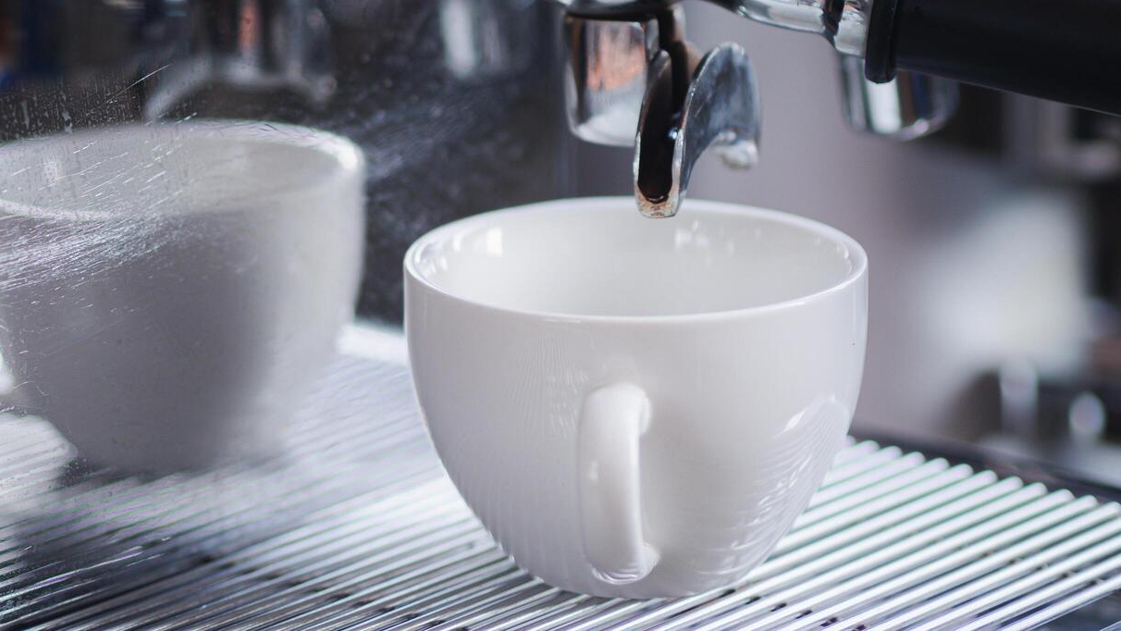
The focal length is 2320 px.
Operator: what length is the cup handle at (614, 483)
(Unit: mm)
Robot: 35 millimeters.
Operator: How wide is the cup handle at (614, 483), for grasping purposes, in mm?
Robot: 10 millimeters.
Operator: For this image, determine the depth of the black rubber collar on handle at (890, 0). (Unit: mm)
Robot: 401 millimeters.
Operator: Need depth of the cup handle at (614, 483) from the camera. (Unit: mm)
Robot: 401 millimeters.
